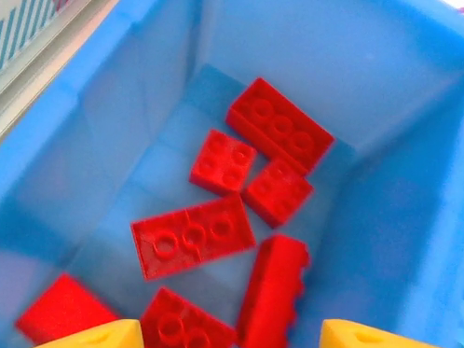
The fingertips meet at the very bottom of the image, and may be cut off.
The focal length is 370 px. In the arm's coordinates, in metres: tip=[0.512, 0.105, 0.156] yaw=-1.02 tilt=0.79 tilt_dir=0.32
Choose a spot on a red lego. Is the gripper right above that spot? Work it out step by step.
Red lego: at (184, 339)
Going straight down, the gripper lands at: (187, 328)
Offset right in the image ≈ -0.001 m
Offset up in the image ≈ -0.005 m
Image right, in the arm's axes = (cos(yaw), sin(yaw)) = (cos(-1.02), sin(-1.02)) = (0.523, -0.852)
Image up, in the arm's axes = (-sin(yaw), cos(yaw)) = (0.852, 0.523)
Move = offset right × image right + offset up × image up = -0.001 × (0.523, -0.852) + (-0.005) × (0.852, 0.523) = (-0.005, -0.002) m
Target = tip + move = (0.512, 0.105) + (-0.005, -0.002) = (0.507, 0.103) m
Length of the move = √((-0.005)² + (-0.002)²) = 0.005 m
Lined up (within 0.02 m)? 0.005 < 0.02, so yes
